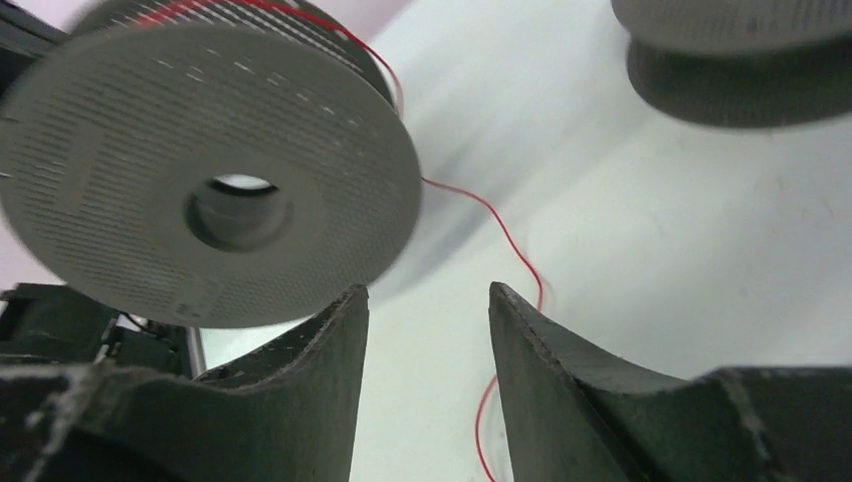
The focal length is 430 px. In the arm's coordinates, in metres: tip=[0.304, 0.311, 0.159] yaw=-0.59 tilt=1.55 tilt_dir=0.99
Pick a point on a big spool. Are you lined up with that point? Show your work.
Big spool: pixel (202, 95)
Spot straight below the gripper: (555, 406)
Error right in the image ≈ -0.067 m
Error up in the image ≈ 0.077 m
Image right, in the arm's axes = (cos(yaw), sin(yaw)) = (cos(-0.59), sin(-0.59)) = (0.831, -0.556)
Image up, in the arm's axes = (-sin(yaw), cos(yaw)) = (0.556, 0.831)
Move = error right · image right + error up · image up = -0.067 · (0.831, -0.556) + 0.077 · (0.556, 0.831) = (-0.013, 0.101) m
New position = tip + move = (0.304, 0.311) + (-0.013, 0.101) = (0.291, 0.412) m
Distance to move = √((-0.013)² + 0.101²) = 0.102 m
Lined up (within 0.02 m)? 0.102 ≥ 0.02, so no
